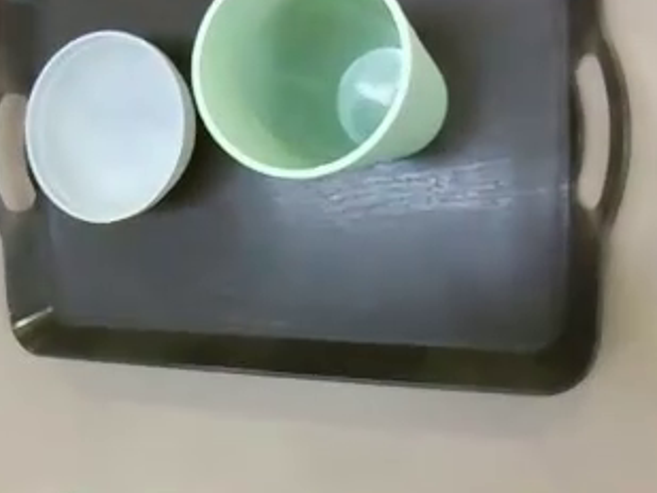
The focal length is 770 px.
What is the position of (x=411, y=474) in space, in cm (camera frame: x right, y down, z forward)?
(5.3, 14.1, 46.3)

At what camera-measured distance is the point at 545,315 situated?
42.6cm

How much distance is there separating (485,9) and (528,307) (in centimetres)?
17.0

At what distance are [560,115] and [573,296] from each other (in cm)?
10.1

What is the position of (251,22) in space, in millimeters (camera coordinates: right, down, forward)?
(-32, -96, 318)

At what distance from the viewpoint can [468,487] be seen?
453mm

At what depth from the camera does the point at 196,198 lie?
1.585 ft

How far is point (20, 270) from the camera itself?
1.693 feet

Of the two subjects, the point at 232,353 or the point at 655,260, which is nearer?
the point at 655,260

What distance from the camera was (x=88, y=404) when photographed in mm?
532

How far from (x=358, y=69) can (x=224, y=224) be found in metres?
0.13

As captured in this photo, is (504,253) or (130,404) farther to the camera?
(130,404)

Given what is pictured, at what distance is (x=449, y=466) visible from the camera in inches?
17.91

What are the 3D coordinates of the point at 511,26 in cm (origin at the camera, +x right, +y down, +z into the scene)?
(10.3, -12.5, 41.6)

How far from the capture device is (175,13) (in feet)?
1.57

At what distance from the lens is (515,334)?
432 mm

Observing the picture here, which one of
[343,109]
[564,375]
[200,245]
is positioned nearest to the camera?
[564,375]

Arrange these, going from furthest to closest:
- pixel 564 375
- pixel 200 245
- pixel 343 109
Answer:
pixel 200 245 > pixel 343 109 > pixel 564 375

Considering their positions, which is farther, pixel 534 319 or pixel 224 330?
pixel 224 330

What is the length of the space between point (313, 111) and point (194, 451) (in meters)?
0.25

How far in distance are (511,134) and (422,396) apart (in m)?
0.16

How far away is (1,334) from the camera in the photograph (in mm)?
551

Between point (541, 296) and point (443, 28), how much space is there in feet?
0.53
